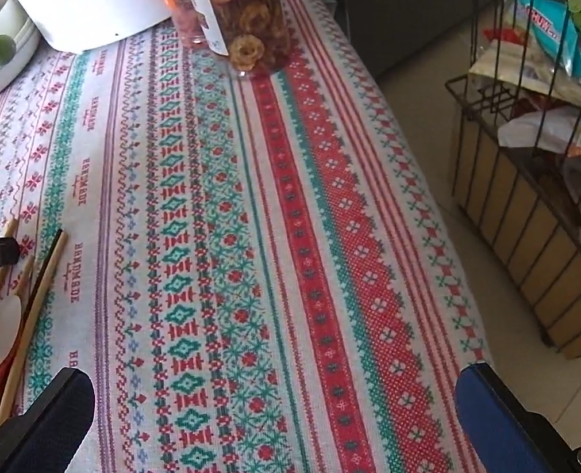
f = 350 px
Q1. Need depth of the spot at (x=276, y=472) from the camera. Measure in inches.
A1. 6.4 in or so.

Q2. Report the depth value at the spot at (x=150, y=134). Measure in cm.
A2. That's 28.4 cm.

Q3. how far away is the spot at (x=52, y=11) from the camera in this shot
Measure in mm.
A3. It's 302 mm away.

